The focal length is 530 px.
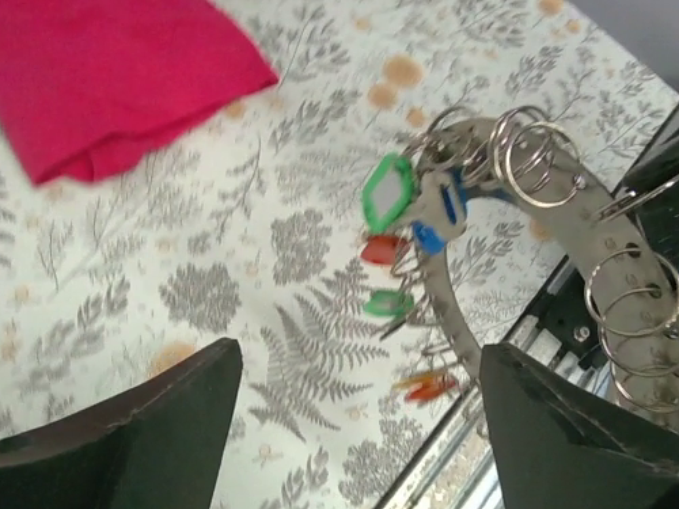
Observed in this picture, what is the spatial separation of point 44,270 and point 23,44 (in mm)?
199

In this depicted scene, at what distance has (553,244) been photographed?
0.50 meters

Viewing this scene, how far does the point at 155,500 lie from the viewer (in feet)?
0.30

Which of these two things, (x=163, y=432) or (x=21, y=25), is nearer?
(x=163, y=432)

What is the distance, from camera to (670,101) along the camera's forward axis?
59.9cm

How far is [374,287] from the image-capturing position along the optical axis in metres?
0.45

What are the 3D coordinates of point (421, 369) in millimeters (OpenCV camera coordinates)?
(69, 96, 432)

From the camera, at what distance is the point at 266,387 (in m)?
0.41

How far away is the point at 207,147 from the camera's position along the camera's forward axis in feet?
1.56

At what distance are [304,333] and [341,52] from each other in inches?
11.42

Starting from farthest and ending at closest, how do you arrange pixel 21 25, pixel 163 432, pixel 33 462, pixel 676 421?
pixel 21 25 → pixel 676 421 → pixel 163 432 → pixel 33 462

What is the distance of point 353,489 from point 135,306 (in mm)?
219

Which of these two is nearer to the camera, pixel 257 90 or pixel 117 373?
pixel 117 373

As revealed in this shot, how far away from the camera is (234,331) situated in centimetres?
41.9

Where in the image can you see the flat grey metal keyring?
(584, 212)

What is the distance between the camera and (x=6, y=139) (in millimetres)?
448

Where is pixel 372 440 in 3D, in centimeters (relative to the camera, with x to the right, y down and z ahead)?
(2.6, 14.6, 40.5)

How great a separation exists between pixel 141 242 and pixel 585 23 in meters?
0.56
